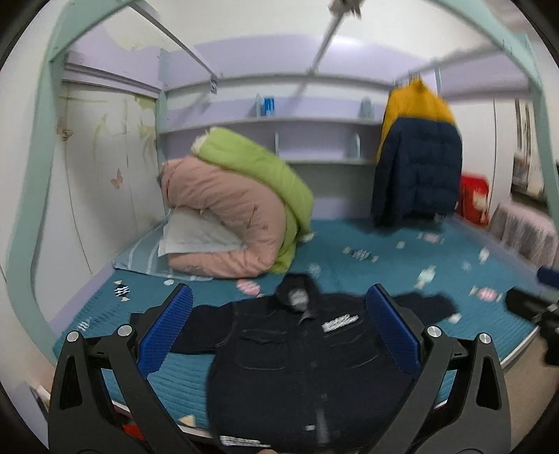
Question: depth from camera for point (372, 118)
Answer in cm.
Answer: 100.2 cm

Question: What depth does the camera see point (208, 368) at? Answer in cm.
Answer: 40.4 cm

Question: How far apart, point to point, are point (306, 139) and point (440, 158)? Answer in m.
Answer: 0.750 m

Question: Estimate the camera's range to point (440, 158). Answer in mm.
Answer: 834 mm

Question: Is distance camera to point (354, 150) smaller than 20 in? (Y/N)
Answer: N

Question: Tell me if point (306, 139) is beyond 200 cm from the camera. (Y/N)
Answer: N

